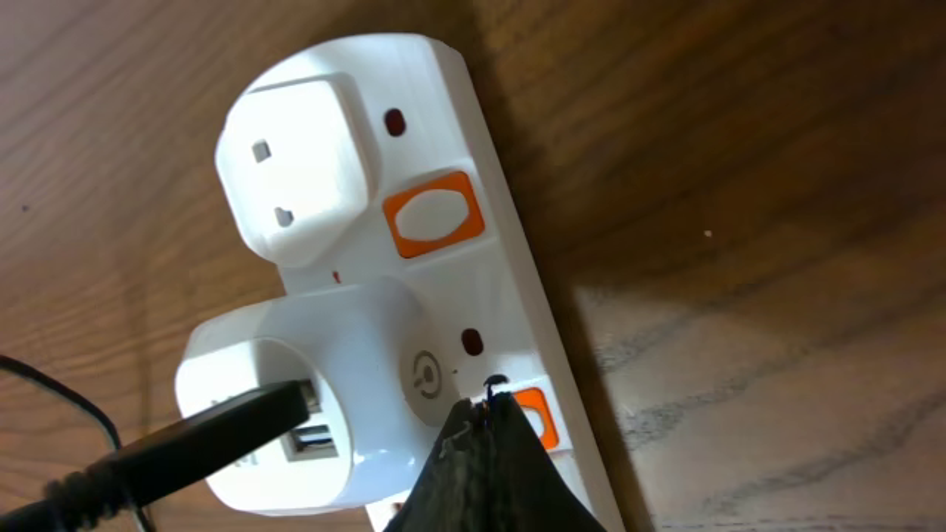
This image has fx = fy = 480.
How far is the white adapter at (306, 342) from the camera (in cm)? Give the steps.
Actual size ≈ 8.9 cm
Edges: (176, 387), (533, 266)
Size in the image = √((533 − 176)² + (387 − 266)²) = 377 px
Depth = focal length × actual size / size in the image = 480 × 8.9 / 377 = 11.3 cm
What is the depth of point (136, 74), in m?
0.186
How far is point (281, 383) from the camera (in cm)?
8.9
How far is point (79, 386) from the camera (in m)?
0.254
